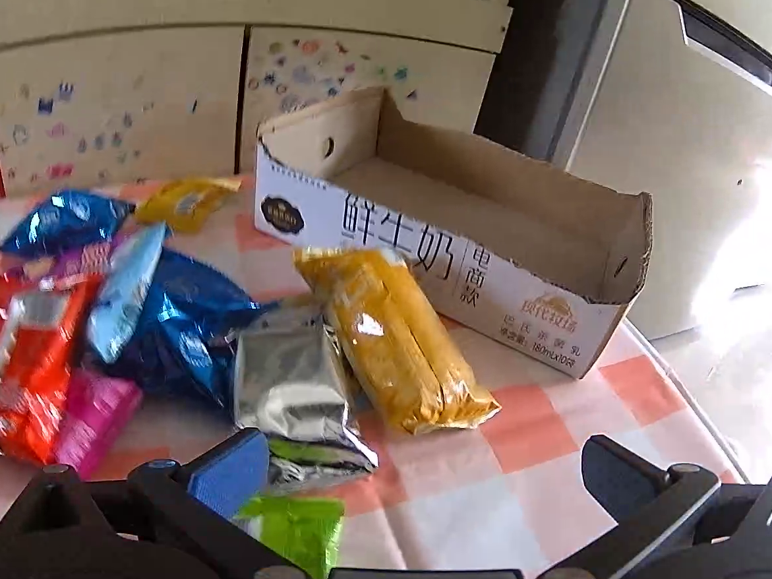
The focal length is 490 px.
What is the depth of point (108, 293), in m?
0.197
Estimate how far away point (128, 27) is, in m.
0.318
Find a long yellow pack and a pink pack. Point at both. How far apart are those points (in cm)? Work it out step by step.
Long yellow pack: pixel (415, 376), depth ≈ 23.8 cm
Pink pack: pixel (100, 405), depth ≈ 19.7 cm
Gap in the image plane ≈ 15.2 cm
Depth gap = 23.8 - 19.7 = 4.1 cm
Straight-line distance = sqrt(gap in the image plane^2 + depth gap^2) = sqrt(15.2^2 + 4.1^2) = 15.7 cm
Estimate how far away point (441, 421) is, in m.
0.246
